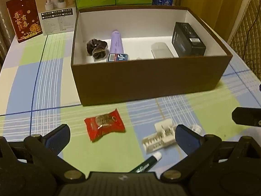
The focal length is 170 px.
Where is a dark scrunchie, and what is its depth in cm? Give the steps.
Pixel: (96, 49)
Edge pixels: (86, 50), (108, 49)
Apparent size = sqrt((108 - 86)^2 + (50 - 49)^2) = 22 px
Real size: about 6.1 cm
Depth = focal length * real size / apparent size = 170 * 6.1 / 22 = 47.1 cm
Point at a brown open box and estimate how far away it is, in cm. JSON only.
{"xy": [144, 81], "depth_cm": 33.1}
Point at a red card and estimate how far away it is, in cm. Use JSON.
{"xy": [22, 17], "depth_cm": 45.5}
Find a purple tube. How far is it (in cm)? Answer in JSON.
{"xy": [116, 41], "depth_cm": 47.8}
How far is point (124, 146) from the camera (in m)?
0.304
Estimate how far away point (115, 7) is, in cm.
44.3
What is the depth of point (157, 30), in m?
0.522
